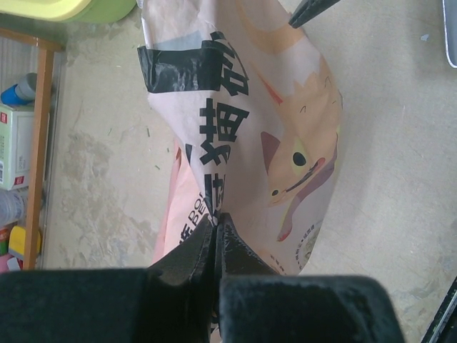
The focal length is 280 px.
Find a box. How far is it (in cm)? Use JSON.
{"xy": [16, 119], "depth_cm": 35.0}
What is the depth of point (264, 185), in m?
0.15
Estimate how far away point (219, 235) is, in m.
0.11
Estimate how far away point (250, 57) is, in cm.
13.6
